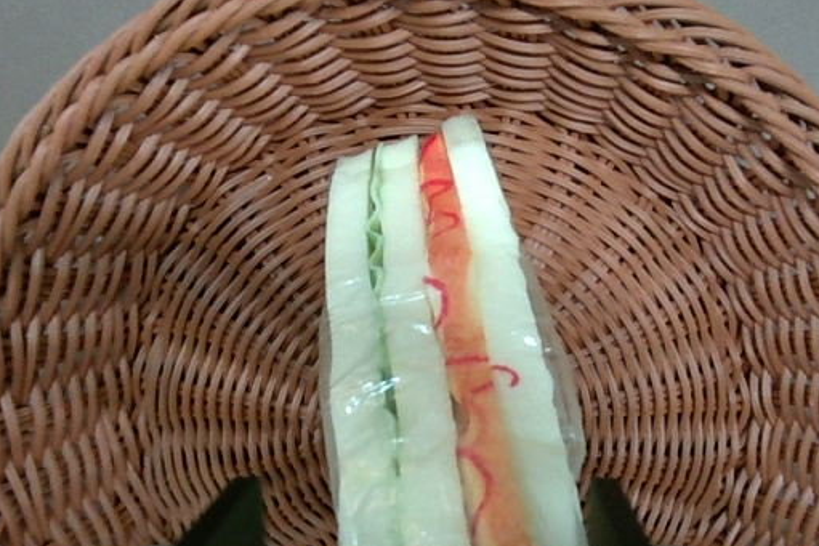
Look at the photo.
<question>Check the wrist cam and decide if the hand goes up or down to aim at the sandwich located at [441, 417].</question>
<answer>Up</answer>
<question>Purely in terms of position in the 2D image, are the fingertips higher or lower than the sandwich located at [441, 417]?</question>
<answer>Lower</answer>
